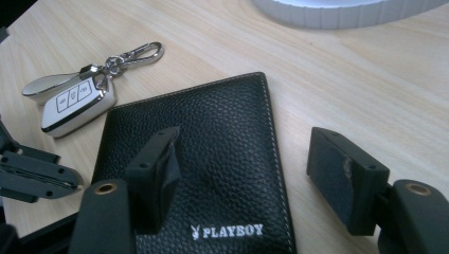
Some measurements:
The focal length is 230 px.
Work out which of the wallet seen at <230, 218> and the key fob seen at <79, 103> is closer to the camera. the wallet
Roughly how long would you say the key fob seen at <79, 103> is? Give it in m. 0.068 metres
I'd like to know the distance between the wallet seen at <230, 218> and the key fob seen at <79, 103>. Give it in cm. 15.4 centimetres
